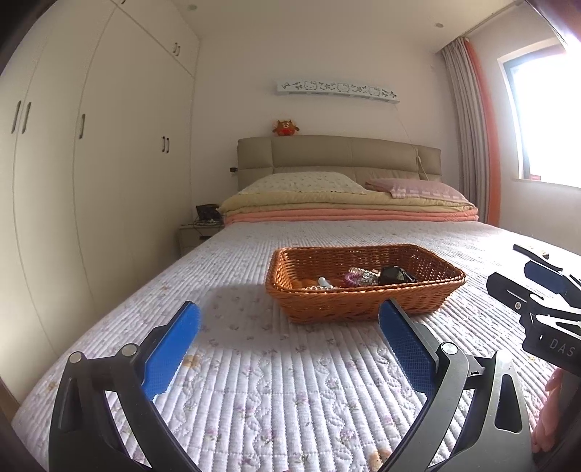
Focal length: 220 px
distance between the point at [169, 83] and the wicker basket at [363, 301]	1.960 metres.
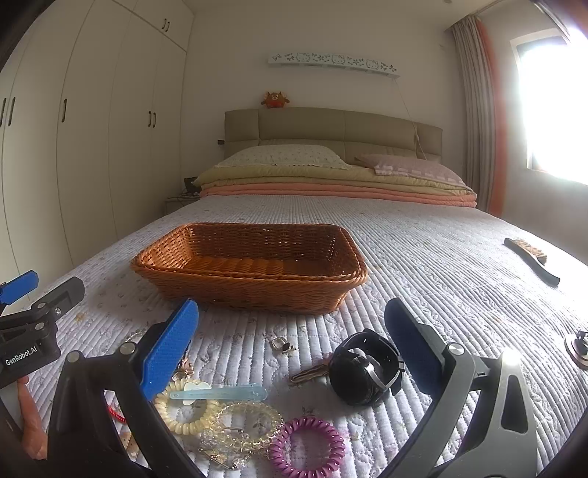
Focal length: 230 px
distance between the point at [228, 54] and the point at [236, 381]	2.304 metres.
